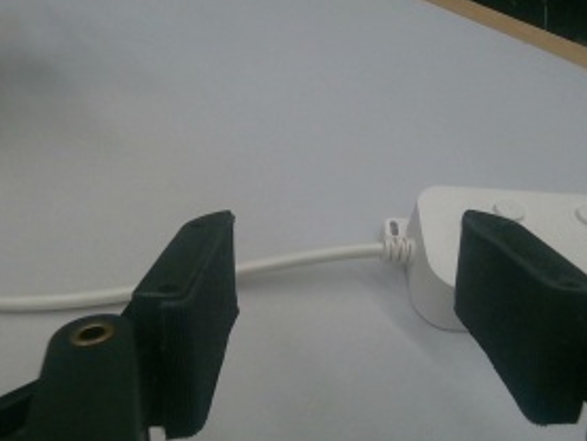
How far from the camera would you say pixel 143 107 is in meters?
0.33

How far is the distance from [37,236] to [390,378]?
0.19 meters

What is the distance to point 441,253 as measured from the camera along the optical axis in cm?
20.2

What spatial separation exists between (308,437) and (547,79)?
36.3cm

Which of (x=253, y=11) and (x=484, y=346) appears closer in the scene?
(x=484, y=346)

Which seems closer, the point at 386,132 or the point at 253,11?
the point at 386,132

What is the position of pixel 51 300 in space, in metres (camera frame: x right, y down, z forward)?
(-0.109, 0.036, 0.209)

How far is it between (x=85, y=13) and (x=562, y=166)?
440 mm

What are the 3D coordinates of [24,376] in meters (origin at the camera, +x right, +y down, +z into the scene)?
(-0.109, 0.063, 0.187)

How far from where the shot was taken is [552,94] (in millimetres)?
369

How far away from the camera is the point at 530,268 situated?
77 millimetres

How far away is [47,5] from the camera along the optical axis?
0.46 m

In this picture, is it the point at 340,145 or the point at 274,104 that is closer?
the point at 340,145

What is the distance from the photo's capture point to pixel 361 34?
0.44m

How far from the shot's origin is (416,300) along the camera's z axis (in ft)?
0.70

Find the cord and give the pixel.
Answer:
(62,297)

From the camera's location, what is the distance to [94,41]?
40.4 centimetres

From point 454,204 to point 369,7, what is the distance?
34.4 centimetres
